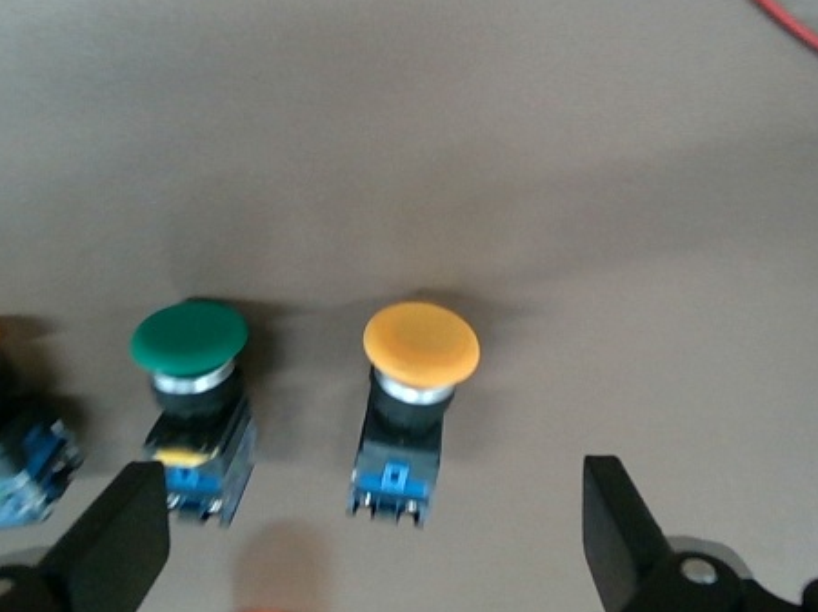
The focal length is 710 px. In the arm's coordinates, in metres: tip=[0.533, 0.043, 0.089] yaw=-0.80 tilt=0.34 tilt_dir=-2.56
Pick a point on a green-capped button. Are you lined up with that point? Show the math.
Green-capped button: pixel (193, 336)
Spot straight below the gripper: (410, 273)
Offset right in the picture ≈ -0.073 m
Offset up in the picture ≈ -0.014 m
Picture right, in the arm's axes = (cos(yaw), sin(yaw)) = (cos(-0.80), sin(-0.80)) = (0.697, -0.717)
Picture up, in the arm's axes = (-sin(yaw), cos(yaw)) = (0.717, 0.697)
Move = offset right * picture right + offset up * picture up = -0.073 * (0.697, -0.717) + (-0.014) * (0.717, 0.697) = (-0.061, 0.043) m
Goal = tip + move = (0.533, 0.043) + (-0.061, 0.043) = (0.472, 0.086) m
Length of the move = sqrt((-0.061)^2 + 0.043^2) = 0.075 m
Lined up (within 0.02 m)? 0.075 >= 0.02, so no
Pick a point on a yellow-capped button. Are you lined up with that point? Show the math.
Yellow-capped button: pixel (420, 344)
Spot straight below the gripper: (410, 273)
Offset right in the picture ≈ 0.006 m
Offset up in the picture ≈ -0.011 m
Picture right, in the arm's axes = (cos(yaw), sin(yaw)) = (cos(-0.80), sin(-0.80)) = (0.697, -0.717)
Picture up, in the arm's axes = (-sin(yaw), cos(yaw)) = (0.717, 0.697)
Move = offset right * picture right + offset up * picture up = 0.006 * (0.697, -0.717) + (-0.011) * (0.717, 0.697) = (-0.004, -0.012) m
Goal = tip + move = (0.533, 0.043) + (-0.004, -0.012) = (0.529, 0.031) m
Length of the move = sqrt((-0.004)^2 + (-0.012)^2) = 0.013 m
Lined up (within 0.02 m)? 0.013 < 0.02, so yes
